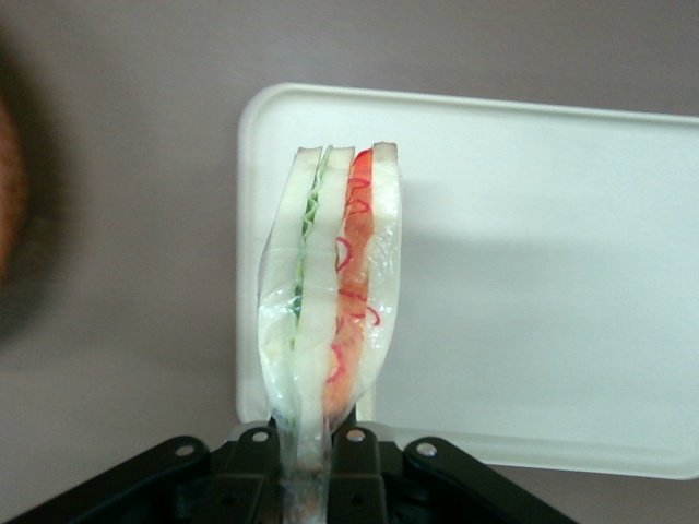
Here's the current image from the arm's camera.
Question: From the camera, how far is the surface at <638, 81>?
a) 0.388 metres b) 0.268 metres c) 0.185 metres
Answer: b)

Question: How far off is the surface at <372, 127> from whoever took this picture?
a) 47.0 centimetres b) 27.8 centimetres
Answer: b)

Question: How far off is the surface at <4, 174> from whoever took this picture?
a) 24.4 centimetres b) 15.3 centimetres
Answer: a)

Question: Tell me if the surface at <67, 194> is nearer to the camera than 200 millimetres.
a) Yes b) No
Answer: b)

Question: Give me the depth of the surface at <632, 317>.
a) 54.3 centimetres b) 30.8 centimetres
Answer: b)

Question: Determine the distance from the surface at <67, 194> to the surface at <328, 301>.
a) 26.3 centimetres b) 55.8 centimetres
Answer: a)

